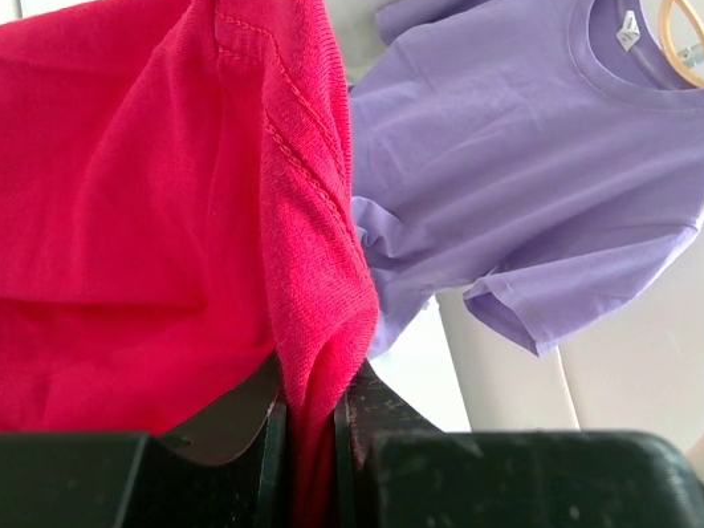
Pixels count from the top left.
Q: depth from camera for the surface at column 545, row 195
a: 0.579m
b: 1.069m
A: a
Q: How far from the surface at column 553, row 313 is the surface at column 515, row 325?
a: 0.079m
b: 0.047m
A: b
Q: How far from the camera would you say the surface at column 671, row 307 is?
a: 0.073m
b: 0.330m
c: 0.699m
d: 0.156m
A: c
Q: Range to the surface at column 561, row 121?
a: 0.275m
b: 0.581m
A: b
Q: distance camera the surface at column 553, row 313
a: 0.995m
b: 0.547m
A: b
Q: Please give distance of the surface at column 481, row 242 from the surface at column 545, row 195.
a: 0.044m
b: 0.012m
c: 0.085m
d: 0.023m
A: c
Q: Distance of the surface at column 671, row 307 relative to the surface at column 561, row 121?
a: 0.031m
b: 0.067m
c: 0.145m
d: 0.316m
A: d
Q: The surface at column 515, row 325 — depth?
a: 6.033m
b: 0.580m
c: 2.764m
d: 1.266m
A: b
